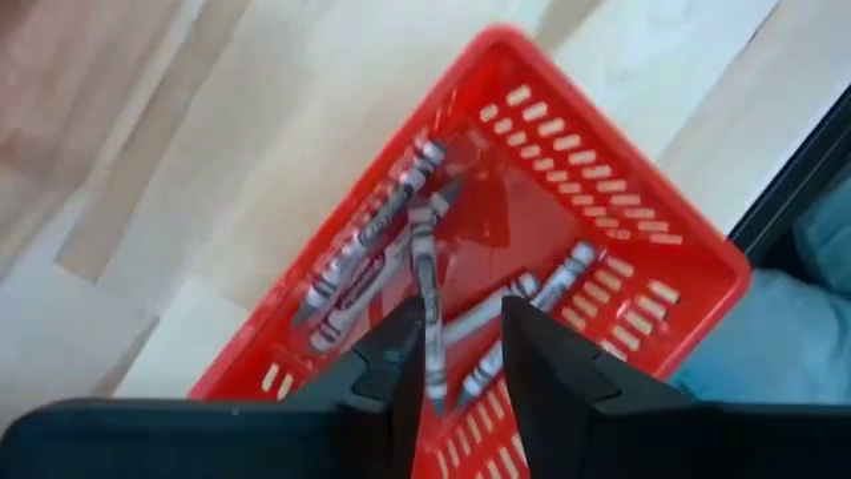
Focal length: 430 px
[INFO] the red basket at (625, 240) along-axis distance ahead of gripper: 62 millimeters.
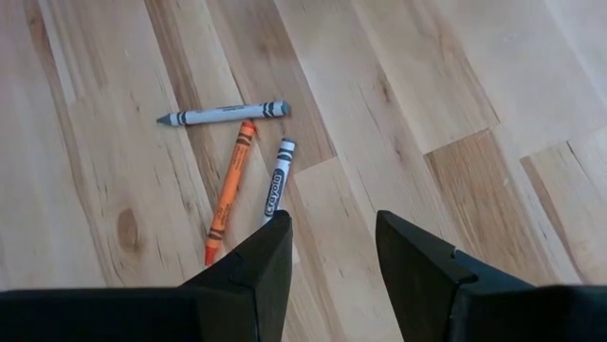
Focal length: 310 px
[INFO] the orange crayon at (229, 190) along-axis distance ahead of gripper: 78 millimeters.
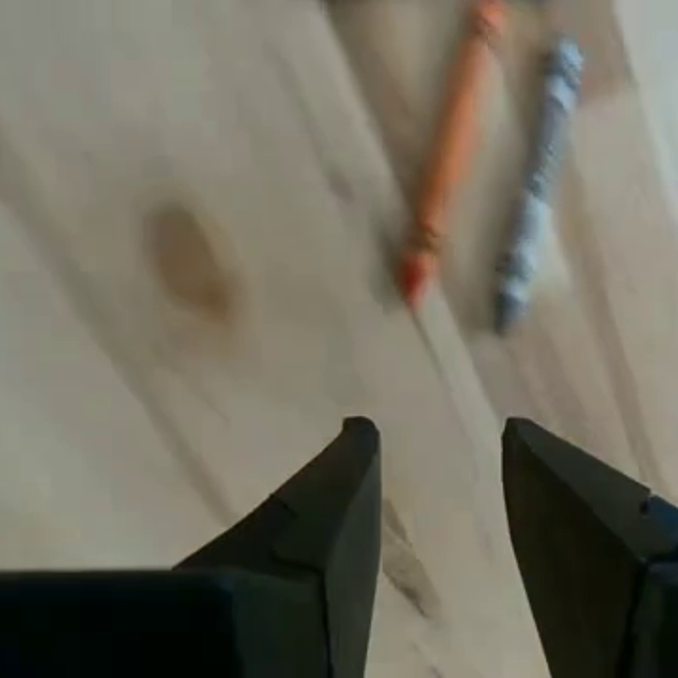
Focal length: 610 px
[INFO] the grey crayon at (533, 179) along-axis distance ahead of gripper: 103 millimeters.
